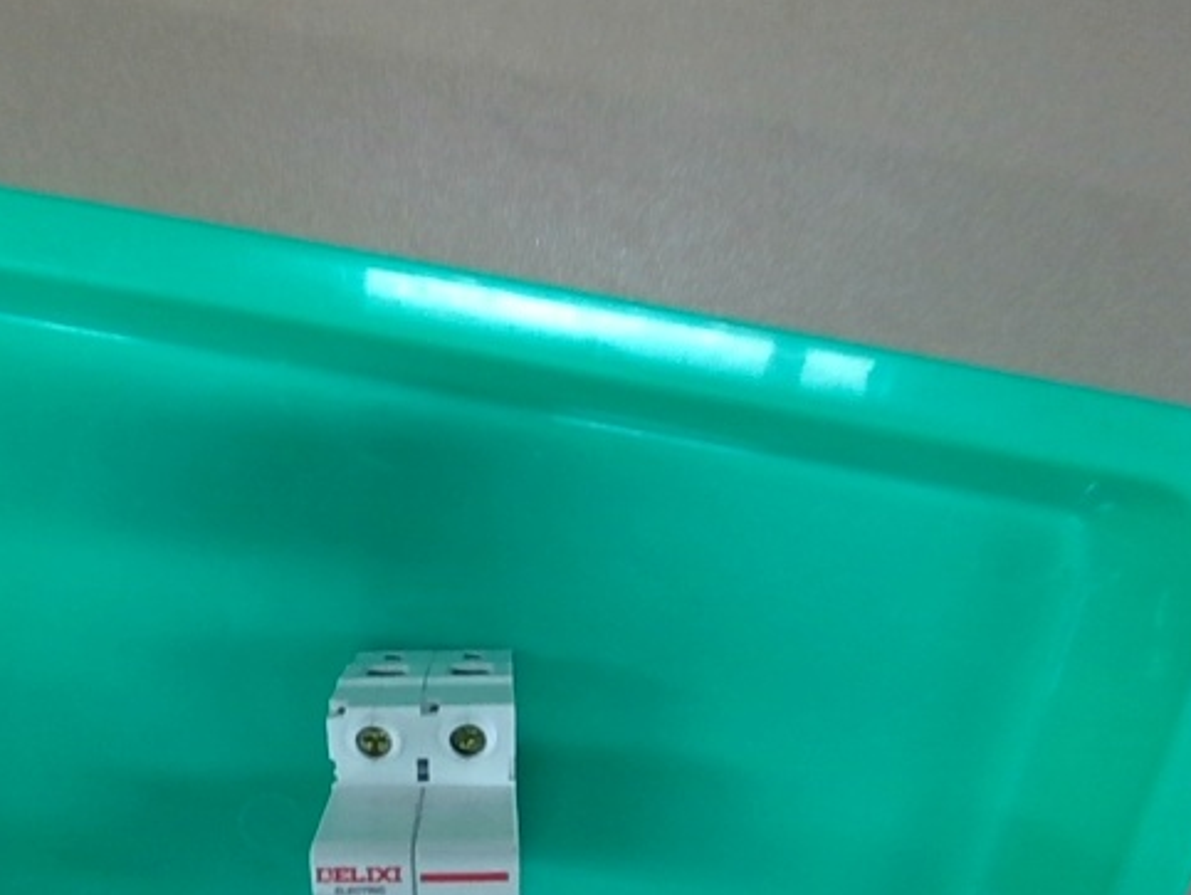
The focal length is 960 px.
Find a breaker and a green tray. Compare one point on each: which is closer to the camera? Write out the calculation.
Breaker: pixel (413, 861), depth ≈ 16.1 cm
Green tray: pixel (58, 485), depth ≈ 21.4 cm
Compare the depths: 16.1 < 21.4
Closer: breaker
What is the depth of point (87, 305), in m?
0.198
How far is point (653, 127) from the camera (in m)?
0.193
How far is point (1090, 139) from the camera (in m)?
0.191
